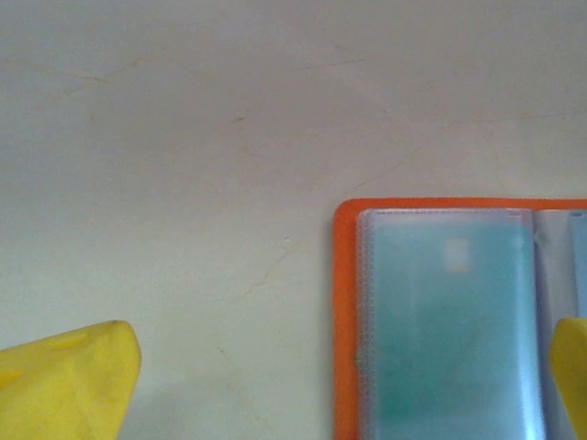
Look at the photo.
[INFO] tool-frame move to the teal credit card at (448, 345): right: 3.4 cm, down: 3.0 cm and forward: 2.7 cm
